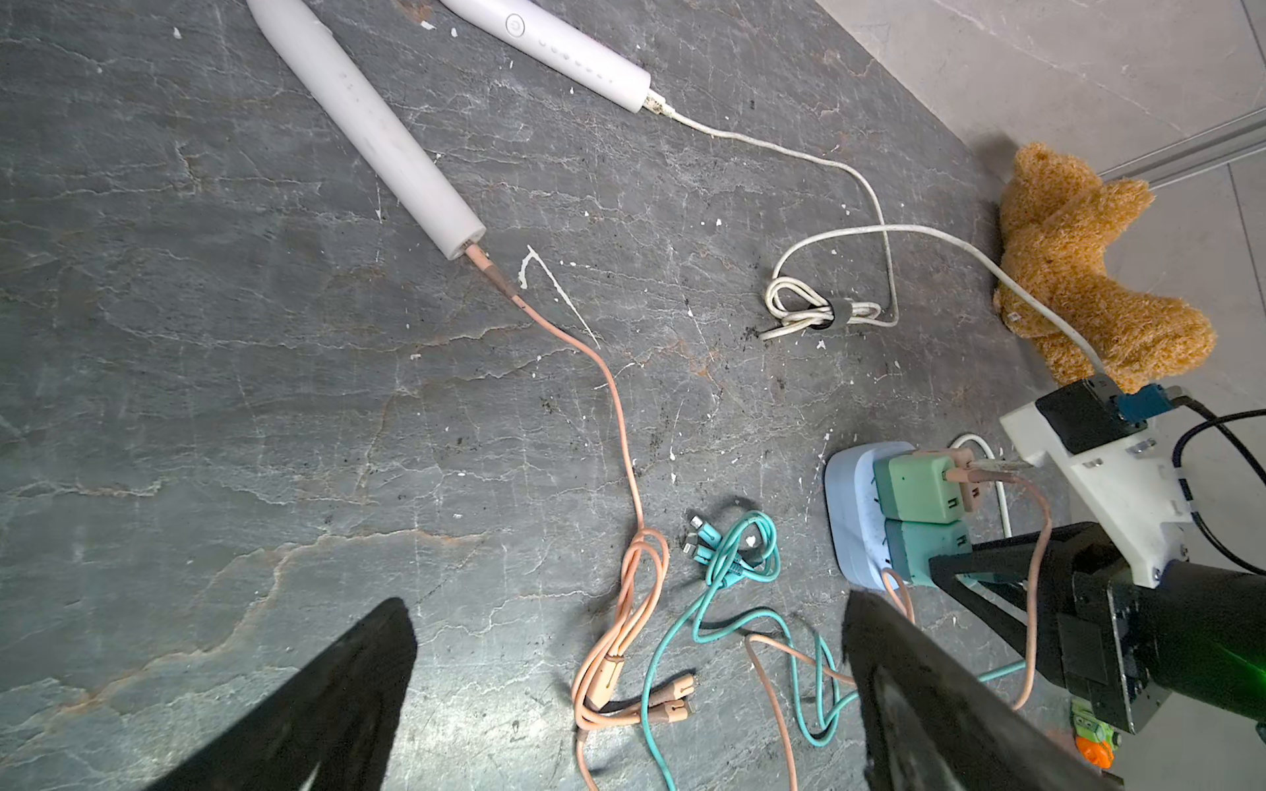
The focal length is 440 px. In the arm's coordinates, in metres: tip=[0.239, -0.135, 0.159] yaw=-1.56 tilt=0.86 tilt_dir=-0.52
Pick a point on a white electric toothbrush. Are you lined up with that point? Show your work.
White electric toothbrush: at (591, 56)
Where the gripper would land if lowered vertically: (483, 554)
Gap right in the picture ≈ 0.038 m
Gap up in the picture ≈ 0.272 m
Picture right, in the arm's axes = (cos(yaw), sin(yaw)) = (cos(-1.56), sin(-1.56)) = (0.011, -1.000)
Picture up, in the arm's axes = (-sin(yaw), cos(yaw)) = (1.000, 0.011)
Move = gap right × picture right + gap up × picture up = 0.038 × (0.011, -1.000) + 0.272 × (1.000, 0.011) = (0.272, -0.035) m
Goal = tip + move = (0.239, -0.135) + (0.272, -0.035) = (0.511, -0.170) m
Length of the move = √(0.272² + (-0.035)²) = 0.274 m
Lined up (within 0.02 m)? 0.274 ≥ 0.02, so no
